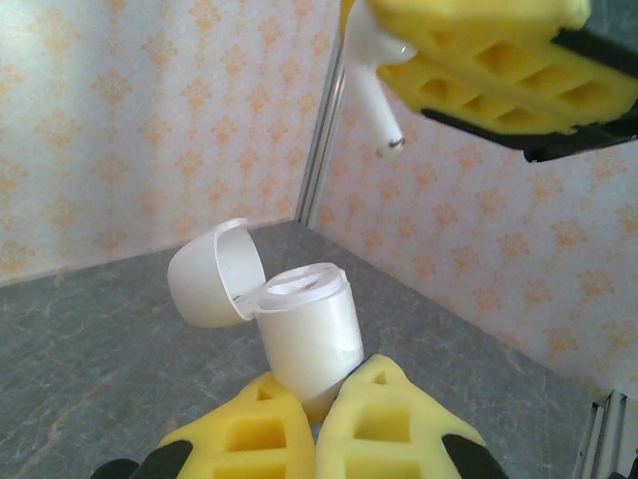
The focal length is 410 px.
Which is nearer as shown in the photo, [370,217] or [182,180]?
[182,180]

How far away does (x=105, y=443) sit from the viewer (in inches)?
15.95

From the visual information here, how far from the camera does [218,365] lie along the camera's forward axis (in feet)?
1.757

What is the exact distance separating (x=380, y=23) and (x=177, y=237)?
2.536 ft

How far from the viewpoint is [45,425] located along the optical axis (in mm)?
406

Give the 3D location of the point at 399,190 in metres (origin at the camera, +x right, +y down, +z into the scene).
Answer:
(0.174, -0.107, 0.888)

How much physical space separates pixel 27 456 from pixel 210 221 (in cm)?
52.4

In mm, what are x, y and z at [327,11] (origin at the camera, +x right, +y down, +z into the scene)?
(18, -467, 828)

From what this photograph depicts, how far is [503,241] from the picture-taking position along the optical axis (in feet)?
2.529

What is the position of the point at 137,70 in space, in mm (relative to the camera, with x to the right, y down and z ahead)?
(-271, -253, 599)

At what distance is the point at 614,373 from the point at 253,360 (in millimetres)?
615

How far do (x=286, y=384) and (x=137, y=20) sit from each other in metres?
0.648

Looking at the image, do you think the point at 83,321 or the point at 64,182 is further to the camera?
the point at 64,182

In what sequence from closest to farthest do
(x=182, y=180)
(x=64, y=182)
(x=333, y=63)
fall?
1. (x=64, y=182)
2. (x=182, y=180)
3. (x=333, y=63)

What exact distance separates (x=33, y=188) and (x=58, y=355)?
0.791 ft

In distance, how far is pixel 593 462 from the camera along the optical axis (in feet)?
1.794

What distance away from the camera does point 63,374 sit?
46.5 centimetres

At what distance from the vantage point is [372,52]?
0.079 m

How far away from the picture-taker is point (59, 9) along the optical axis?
497 millimetres

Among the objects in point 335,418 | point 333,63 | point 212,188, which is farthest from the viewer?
point 333,63

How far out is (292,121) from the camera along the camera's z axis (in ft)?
2.943

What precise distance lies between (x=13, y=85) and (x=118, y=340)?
347 mm

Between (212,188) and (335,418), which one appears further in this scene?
(212,188)
